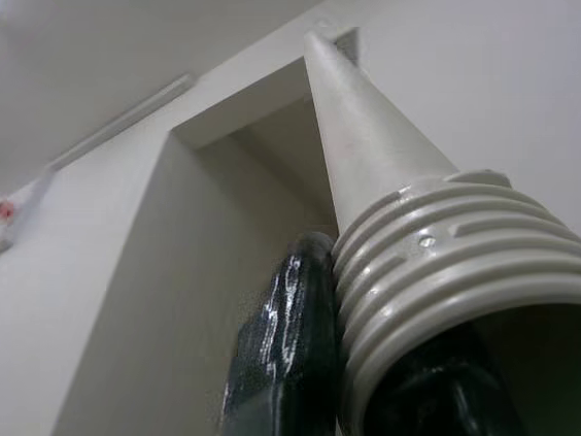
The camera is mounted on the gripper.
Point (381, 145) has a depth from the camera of 0.098 metres.
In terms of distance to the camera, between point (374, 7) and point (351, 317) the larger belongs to point (374, 7).
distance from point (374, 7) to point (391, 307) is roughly 0.913 metres
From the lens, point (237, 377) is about 0.062 metres away.
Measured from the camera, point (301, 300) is 0.065 metres away.
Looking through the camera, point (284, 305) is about 0.066 metres away.
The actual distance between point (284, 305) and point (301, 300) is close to 0.003 metres.
